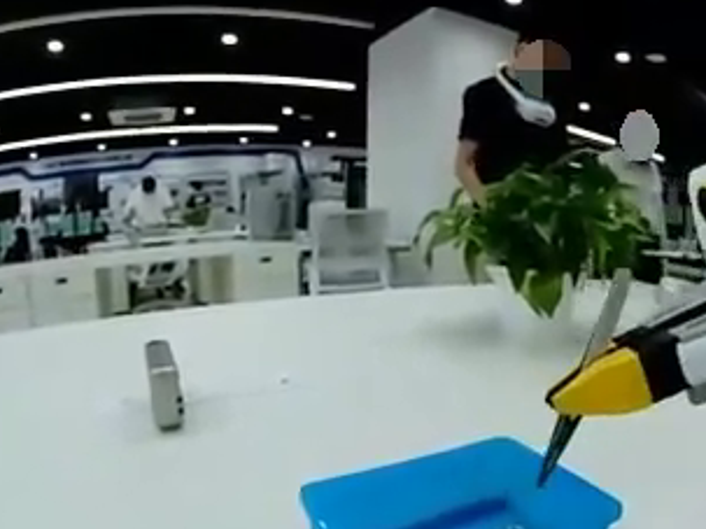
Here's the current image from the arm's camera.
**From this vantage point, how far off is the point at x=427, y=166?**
Its depth is about 332.1 cm.

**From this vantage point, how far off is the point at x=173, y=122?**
Its depth is about 506.5 cm.

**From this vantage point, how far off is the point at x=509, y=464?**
Its depth is about 32.6 cm.

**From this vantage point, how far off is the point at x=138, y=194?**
Its depth is about 498.2 cm.

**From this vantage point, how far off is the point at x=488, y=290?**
Its depth is about 131.1 cm.

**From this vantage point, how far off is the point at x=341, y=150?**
Its depth is about 538.5 cm.

